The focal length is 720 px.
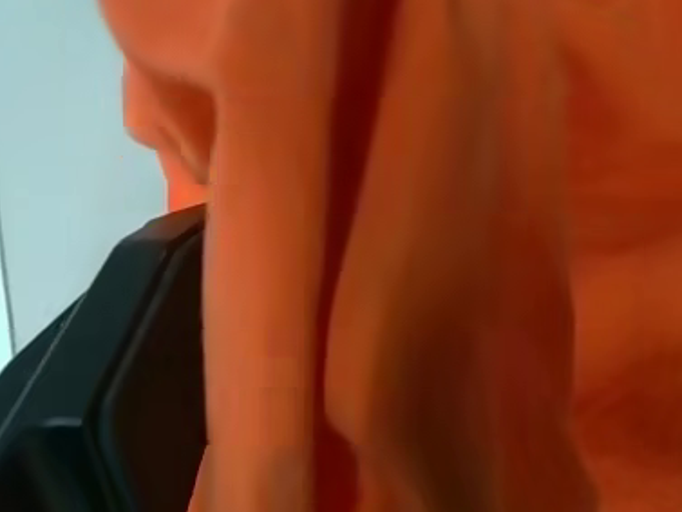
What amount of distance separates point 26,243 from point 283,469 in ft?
0.765

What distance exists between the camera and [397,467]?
0.075m

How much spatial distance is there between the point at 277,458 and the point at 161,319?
0.059 ft

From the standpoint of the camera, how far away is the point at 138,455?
70 mm

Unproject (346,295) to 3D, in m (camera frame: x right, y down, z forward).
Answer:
(0.001, 0.004, 0.073)

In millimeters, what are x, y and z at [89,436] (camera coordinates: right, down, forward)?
(-21, 15, 64)

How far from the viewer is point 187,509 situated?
79 millimetres

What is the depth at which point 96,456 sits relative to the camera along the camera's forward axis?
2.57 inches

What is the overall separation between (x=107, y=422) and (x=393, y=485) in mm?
29

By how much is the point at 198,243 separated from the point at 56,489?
26 millimetres

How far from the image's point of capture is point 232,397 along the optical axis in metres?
0.075

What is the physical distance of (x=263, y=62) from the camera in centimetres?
7.1

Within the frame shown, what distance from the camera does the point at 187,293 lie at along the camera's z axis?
0.076 metres

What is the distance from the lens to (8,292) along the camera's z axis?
279mm

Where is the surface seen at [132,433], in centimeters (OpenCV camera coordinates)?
(-1.9, 1.6, 6.9)

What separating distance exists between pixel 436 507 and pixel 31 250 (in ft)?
0.774

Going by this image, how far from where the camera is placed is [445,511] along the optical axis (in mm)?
78
